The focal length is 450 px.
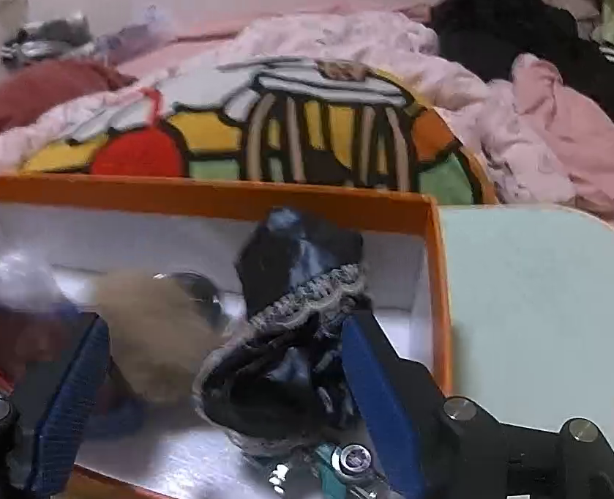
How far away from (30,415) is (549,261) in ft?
0.867

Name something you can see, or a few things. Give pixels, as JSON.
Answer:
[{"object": "tan fur pompom", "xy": [159, 328]}]

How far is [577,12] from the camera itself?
90.2 cm

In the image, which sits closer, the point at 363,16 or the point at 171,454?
the point at 171,454

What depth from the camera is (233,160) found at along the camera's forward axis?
0.867ft

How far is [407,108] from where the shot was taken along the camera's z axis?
0.292 meters

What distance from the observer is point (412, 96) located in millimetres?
304

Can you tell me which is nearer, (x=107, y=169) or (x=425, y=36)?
(x=107, y=169)

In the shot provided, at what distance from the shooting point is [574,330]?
203 mm

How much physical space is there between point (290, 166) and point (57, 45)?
1.340 meters

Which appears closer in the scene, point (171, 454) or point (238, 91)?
point (171, 454)

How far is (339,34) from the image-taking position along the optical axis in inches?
31.44

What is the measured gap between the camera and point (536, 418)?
0.557 ft

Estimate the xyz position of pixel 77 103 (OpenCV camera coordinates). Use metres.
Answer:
(-0.461, -0.294, 0.785)

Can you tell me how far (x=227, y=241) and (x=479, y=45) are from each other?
2.826 ft

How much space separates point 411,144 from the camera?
0.278 m

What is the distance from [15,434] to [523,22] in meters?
1.170

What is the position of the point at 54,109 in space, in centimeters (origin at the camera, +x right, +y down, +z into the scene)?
(-51.3, -28.5, 78.0)
